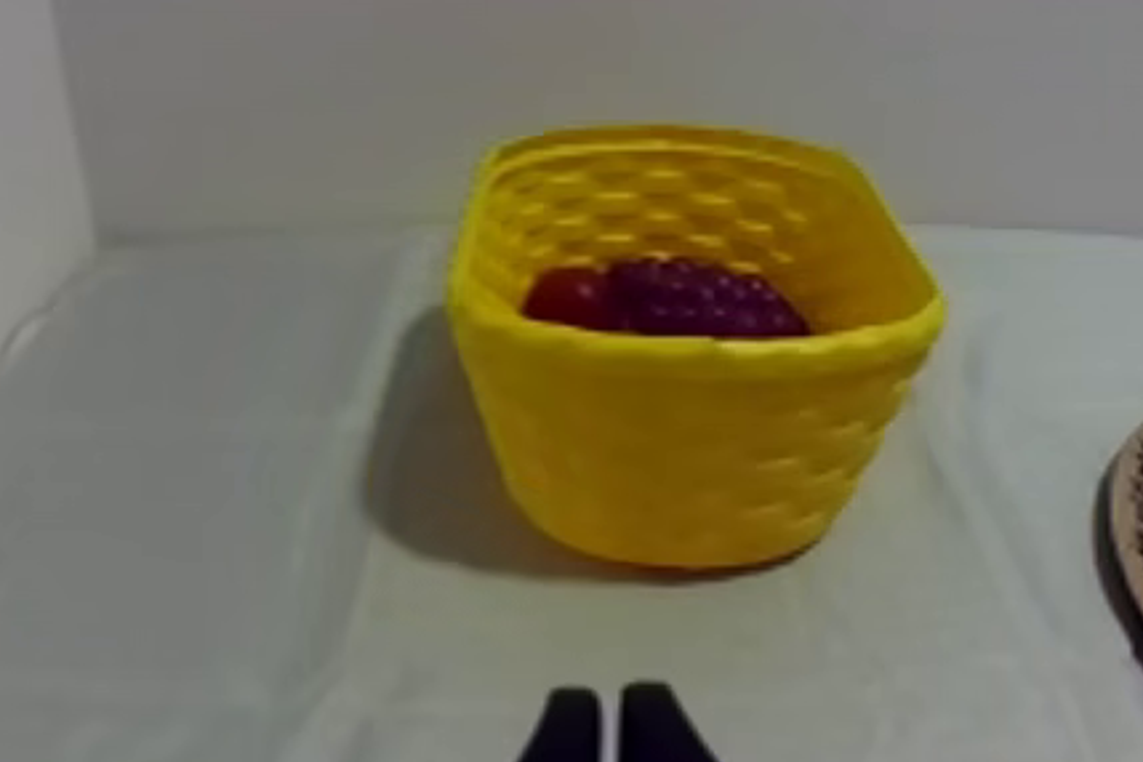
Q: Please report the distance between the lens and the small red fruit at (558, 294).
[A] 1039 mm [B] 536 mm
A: B
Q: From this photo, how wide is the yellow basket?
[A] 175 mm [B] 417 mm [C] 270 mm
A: A
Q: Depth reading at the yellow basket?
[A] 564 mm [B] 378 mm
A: B
